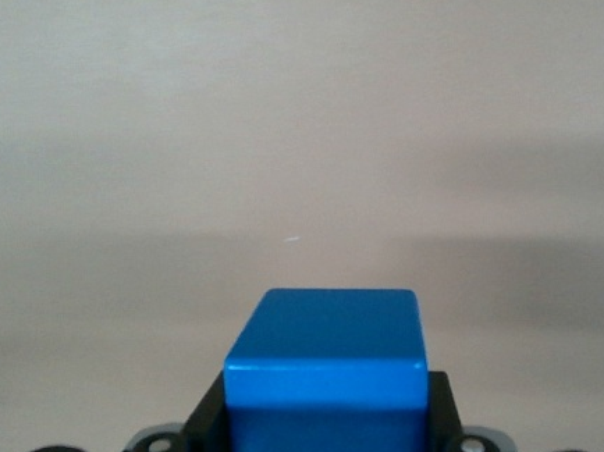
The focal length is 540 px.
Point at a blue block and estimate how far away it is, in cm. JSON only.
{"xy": [327, 363], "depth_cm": 12.8}
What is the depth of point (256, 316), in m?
0.154
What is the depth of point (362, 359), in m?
0.130
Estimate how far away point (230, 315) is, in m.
0.354
